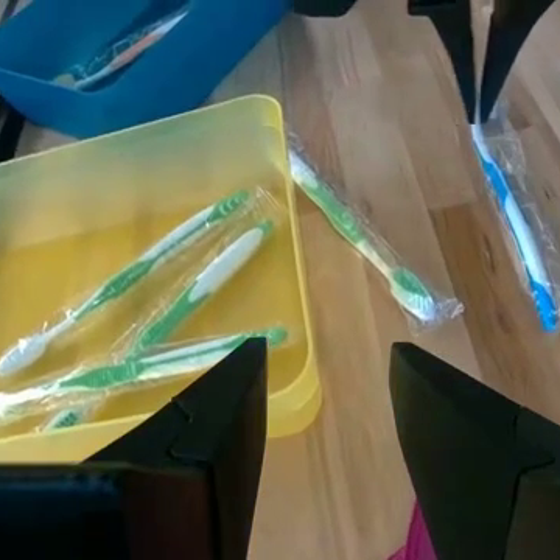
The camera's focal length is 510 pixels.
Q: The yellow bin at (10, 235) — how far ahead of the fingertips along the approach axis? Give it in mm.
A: 253 millimeters
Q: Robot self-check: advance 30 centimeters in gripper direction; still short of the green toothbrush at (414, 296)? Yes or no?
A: no
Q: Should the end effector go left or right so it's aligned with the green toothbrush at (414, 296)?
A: right
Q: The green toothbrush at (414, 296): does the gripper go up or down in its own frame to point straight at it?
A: down
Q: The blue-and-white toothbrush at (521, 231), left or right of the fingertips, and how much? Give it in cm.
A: 11.7 centimeters right
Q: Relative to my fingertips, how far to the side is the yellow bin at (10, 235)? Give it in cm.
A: 20.8 centimeters left
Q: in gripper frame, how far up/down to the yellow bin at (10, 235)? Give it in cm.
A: 3.4 centimeters down
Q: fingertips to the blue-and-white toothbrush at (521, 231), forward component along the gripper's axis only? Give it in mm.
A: 167 millimeters
